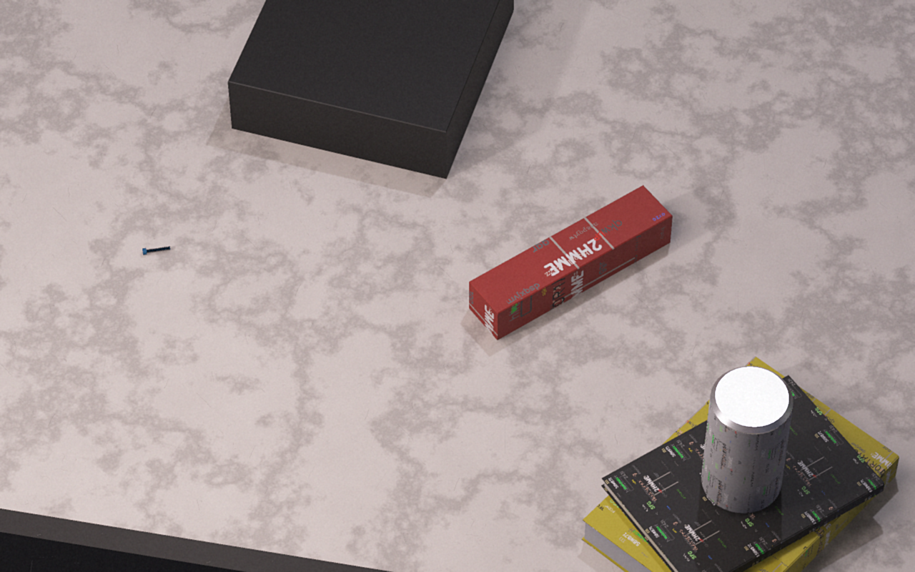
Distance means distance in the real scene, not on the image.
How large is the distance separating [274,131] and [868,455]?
63.2cm

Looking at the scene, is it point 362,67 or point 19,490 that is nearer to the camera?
point 19,490

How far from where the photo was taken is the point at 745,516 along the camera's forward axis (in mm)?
2546

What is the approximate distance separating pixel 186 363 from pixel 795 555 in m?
0.555

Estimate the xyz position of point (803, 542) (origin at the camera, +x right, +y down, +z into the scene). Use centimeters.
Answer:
(28.3, 21.0, 254.5)

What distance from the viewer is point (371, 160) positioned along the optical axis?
9.286ft

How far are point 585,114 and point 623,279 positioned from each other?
196mm

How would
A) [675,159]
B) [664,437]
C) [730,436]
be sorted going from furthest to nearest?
1. [675,159]
2. [664,437]
3. [730,436]

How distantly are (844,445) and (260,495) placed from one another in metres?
0.490

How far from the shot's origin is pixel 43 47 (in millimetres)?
2918

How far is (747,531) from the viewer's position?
99.89 inches

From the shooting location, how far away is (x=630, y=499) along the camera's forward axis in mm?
2557

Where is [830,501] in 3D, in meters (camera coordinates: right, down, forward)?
(0.306, 0.177, 2.555)

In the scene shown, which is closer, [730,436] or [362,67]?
[730,436]

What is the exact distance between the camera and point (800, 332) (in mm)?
2713

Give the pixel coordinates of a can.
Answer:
[746, 439]

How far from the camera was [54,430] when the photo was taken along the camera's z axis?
2650mm

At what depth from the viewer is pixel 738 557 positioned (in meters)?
2.522
